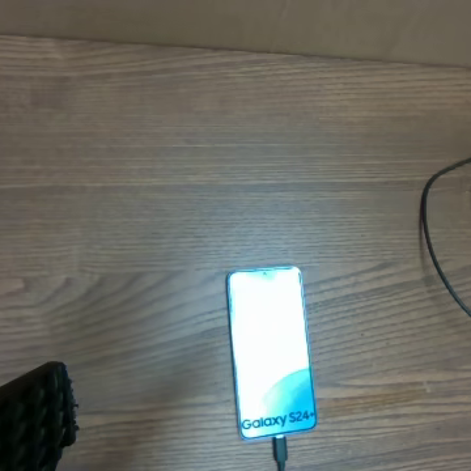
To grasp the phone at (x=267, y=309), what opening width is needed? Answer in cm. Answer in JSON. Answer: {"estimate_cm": 7.5}
